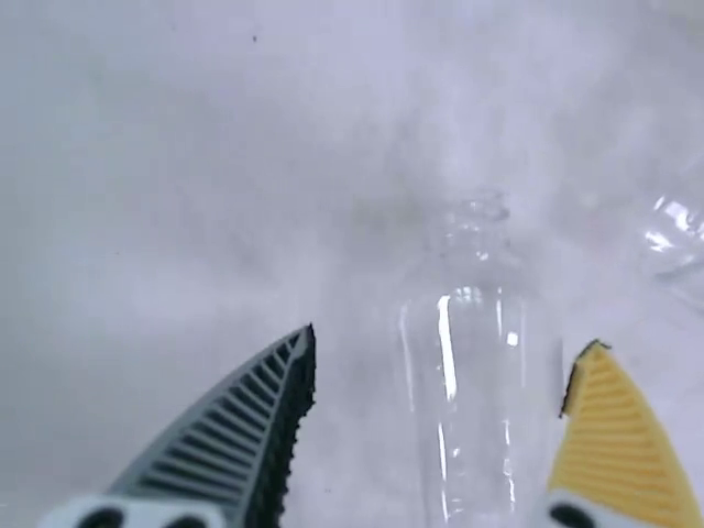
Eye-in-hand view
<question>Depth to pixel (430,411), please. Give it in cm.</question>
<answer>15.3 cm.</answer>
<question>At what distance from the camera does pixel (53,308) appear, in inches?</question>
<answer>Looks like 5.8 in.</answer>
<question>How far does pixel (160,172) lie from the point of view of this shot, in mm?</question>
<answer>Roughly 136 mm from the viewpoint.</answer>
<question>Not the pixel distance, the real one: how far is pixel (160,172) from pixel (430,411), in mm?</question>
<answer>The distance is about 106 mm.</answer>
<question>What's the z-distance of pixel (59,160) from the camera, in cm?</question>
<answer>About 13.5 cm from the camera.</answer>
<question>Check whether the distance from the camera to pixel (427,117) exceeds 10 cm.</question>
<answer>yes</answer>
